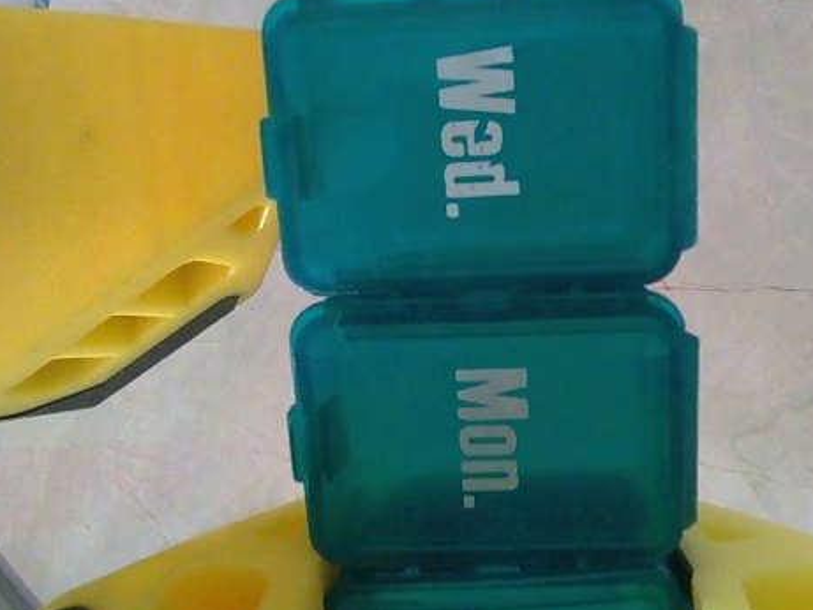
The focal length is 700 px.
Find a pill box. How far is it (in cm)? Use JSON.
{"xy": [469, 134], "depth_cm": 6.4}
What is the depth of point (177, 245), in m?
0.078
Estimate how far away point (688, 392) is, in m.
0.068
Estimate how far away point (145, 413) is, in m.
0.356
